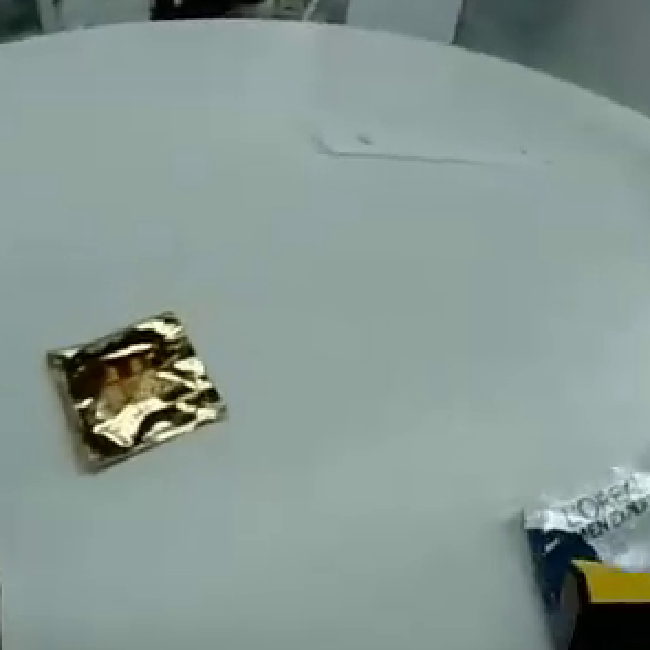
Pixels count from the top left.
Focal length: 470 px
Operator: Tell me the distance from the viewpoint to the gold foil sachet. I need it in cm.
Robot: 19 centimetres.
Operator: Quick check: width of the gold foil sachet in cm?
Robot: 6 centimetres.
